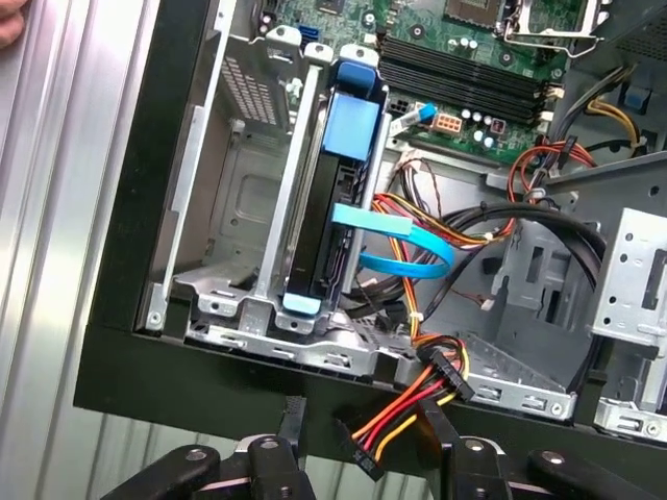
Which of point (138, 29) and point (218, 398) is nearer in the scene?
point (218, 398)

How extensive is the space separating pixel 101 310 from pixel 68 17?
291 mm

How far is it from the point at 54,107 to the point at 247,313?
0.894 feet

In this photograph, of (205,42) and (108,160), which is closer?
(205,42)

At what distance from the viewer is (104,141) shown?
331mm

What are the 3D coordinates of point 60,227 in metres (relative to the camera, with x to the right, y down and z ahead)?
(-0.222, -0.023, 0.332)

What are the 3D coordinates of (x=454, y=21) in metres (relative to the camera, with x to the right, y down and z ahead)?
(0.097, -0.187, 0.325)

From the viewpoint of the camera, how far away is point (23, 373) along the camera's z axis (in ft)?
1.10

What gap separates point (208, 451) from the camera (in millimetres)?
106

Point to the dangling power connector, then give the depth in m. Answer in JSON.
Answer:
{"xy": [360, 451], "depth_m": 0.156}

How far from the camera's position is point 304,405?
147 millimetres

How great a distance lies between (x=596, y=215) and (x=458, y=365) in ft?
0.52

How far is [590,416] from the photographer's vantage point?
0.611 feet

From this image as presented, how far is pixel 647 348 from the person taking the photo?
0.20 m

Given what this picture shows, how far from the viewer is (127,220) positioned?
164 millimetres

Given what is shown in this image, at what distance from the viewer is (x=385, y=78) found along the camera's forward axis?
1.042 feet

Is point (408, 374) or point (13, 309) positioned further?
point (13, 309)

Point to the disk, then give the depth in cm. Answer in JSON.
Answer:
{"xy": [324, 223], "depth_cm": 19.0}

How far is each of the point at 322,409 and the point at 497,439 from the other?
3.06 inches
